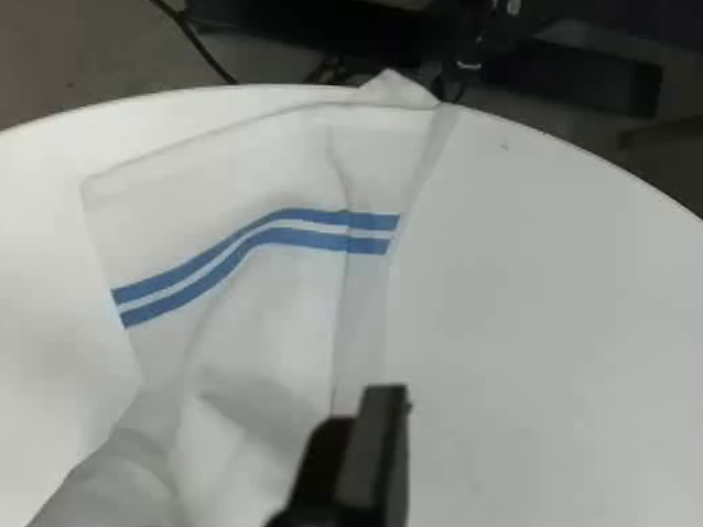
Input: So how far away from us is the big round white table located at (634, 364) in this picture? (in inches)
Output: 24.1 inches
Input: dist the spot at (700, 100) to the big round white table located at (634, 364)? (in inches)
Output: 33.2 inches
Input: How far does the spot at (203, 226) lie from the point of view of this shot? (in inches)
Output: 23.1 inches
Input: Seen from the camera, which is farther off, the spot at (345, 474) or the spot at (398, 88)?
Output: The spot at (398, 88)
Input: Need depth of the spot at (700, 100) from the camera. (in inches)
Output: 52.8 inches
